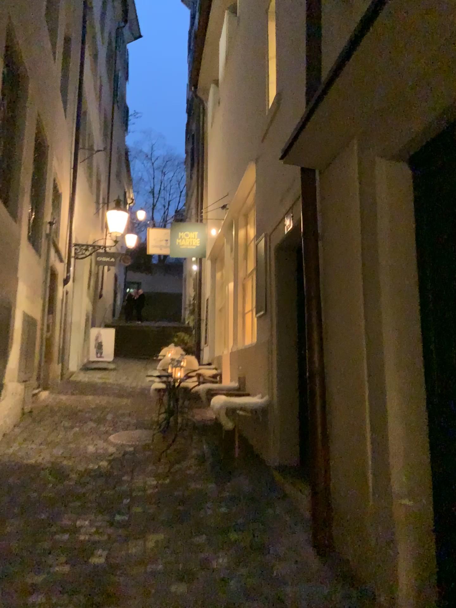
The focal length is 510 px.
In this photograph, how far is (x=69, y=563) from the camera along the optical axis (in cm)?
271

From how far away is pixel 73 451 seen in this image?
4879 mm

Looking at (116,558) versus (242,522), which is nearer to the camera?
(116,558)

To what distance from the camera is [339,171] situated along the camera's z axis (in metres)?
2.80

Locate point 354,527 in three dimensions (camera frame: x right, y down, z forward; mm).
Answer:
(635, 1151, 2535)

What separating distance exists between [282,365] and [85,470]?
193 centimetres

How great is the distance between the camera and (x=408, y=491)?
216cm

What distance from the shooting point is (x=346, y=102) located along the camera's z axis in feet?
7.53

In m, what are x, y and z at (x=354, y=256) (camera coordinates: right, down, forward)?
(0.65, -0.21, 2.59)

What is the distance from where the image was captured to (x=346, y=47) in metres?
2.02

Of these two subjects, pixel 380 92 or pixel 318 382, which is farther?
pixel 318 382

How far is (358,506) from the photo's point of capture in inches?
97.9

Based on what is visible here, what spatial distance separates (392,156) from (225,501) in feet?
8.55

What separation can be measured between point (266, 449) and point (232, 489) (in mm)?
677

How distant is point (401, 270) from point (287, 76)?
266 cm

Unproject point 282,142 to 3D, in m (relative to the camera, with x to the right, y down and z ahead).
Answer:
(0.47, -1.30, 4.27)

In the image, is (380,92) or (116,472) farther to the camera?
(116,472)

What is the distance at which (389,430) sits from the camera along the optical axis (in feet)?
7.36

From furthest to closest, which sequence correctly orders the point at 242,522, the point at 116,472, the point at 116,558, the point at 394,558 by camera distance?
the point at 116,472 > the point at 242,522 > the point at 116,558 > the point at 394,558

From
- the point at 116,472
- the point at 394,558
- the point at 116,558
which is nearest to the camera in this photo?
the point at 394,558

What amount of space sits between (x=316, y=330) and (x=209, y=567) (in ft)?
4.65

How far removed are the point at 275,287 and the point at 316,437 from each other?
6.34ft

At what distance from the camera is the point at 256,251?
497 centimetres
